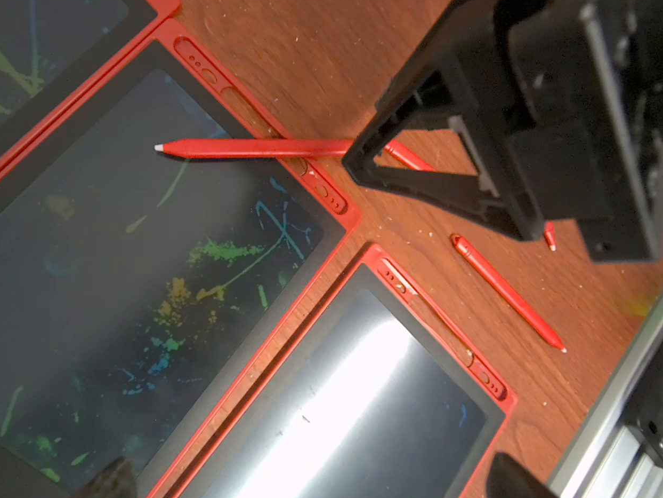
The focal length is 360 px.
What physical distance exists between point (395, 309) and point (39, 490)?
0.193m

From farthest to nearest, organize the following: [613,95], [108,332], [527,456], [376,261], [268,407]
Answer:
[527,456]
[376,261]
[268,407]
[108,332]
[613,95]

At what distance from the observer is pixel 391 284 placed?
0.711ft

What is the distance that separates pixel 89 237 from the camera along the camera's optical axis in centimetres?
16.6

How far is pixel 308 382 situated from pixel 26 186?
16.3 cm

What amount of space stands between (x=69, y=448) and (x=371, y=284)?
0.549ft

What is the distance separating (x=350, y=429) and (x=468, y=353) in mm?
89

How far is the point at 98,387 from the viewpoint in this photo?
0.162 m

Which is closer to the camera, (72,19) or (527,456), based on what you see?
(72,19)

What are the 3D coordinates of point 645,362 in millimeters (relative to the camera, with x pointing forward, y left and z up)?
(279, -237, -81)

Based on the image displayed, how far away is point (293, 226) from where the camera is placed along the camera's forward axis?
19.9cm

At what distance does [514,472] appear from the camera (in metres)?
0.084

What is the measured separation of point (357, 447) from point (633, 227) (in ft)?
0.540

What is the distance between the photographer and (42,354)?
6.16 inches

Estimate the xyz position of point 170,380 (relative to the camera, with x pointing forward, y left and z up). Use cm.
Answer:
(17.3, 8.0, -6.1)

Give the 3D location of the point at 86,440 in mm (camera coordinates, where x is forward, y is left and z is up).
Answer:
(159, 114, -84)

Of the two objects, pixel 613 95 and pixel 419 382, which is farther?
pixel 419 382

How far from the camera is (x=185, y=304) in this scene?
0.178m

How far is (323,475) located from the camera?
0.193 metres

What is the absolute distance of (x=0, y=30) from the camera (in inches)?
6.34

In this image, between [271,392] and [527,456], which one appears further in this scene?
[527,456]

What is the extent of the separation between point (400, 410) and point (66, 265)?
0.190 metres

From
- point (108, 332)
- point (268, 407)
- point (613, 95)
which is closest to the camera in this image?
point (613, 95)
